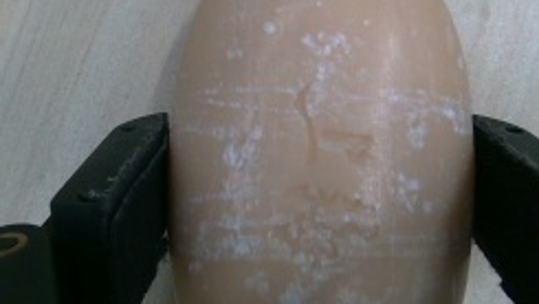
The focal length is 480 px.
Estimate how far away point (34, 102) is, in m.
0.111
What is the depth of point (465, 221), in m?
0.080
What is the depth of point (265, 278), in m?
0.070
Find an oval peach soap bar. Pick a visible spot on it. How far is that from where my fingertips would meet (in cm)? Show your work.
Where the fingertips would meet: at (313, 148), depth ≈ 11.4 cm
Oval peach soap bar: at (322, 139), depth ≈ 7.2 cm
Ahead = object depth - fingertip depth = 7.2 - 11.4 = -4.2 cm
Right of the fingertips ≈ -0.2 cm
Down from the fingertips ≈ -0.4 cm
Distance = sqrt(ahead^2 + right^2 + down^2) = sqrt((-4.2)^2 + (-0.2)^2 + (-0.4)^2) = 4.2 cm
